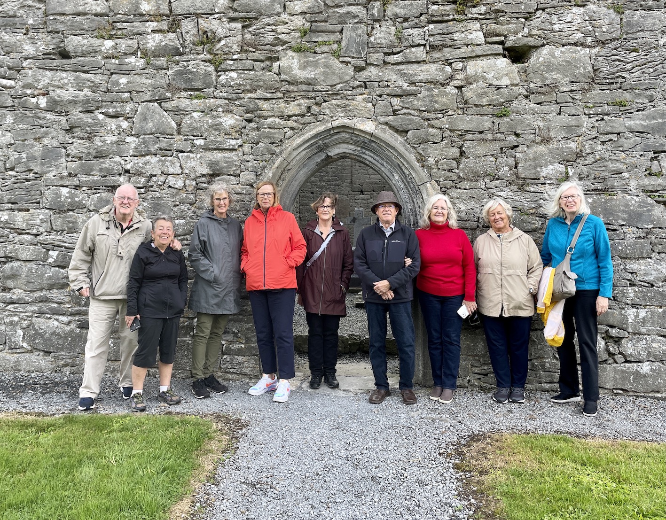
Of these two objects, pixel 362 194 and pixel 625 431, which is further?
pixel 362 194

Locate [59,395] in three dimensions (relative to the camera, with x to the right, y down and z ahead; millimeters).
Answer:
(-2541, 1257, 4047)

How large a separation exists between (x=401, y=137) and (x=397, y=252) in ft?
4.26

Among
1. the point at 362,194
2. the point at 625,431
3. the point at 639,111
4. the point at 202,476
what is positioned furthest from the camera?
the point at 362,194

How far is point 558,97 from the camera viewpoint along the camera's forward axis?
13.8 feet

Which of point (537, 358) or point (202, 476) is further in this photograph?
point (537, 358)

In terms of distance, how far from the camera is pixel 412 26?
432 cm

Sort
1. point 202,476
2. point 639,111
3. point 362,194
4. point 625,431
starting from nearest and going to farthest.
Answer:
point 202,476
point 625,431
point 639,111
point 362,194

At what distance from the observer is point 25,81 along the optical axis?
4.53 meters

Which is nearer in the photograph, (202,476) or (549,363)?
(202,476)

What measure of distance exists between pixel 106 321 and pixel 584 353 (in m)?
4.09

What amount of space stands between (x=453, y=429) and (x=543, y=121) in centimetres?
300

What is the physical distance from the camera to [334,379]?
14.2 feet

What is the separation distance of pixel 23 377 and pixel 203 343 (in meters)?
2.02

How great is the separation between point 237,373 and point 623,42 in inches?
196

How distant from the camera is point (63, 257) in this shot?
14.9ft

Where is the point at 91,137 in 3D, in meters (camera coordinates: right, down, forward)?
(-2.50, -1.27, 4.52)

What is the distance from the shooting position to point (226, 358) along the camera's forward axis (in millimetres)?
4508

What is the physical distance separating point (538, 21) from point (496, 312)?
2.87 metres

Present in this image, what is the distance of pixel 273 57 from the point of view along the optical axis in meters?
4.46

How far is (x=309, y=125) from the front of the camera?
4.43 m

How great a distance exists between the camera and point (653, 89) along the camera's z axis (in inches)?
162

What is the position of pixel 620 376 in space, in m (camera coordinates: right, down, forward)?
(2.70, 1.09, 4.09)
